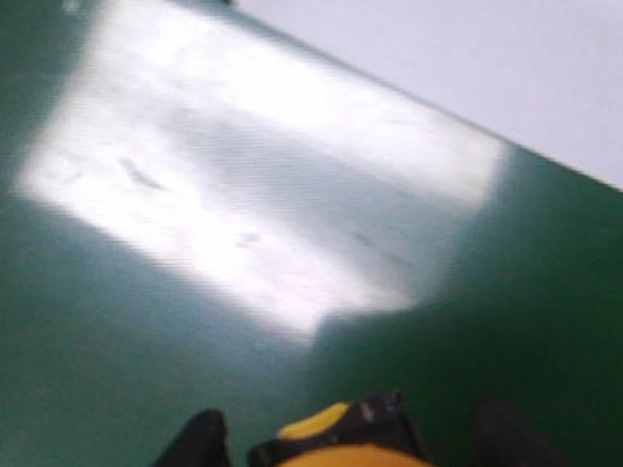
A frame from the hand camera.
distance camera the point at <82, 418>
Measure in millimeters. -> About 205 mm
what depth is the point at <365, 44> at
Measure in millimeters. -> About 284 mm
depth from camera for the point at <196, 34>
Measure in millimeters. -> About 213 mm
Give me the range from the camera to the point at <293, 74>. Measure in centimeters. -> About 20.9 cm
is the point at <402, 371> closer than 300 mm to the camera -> Yes
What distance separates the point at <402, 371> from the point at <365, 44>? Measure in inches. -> About 5.2 in
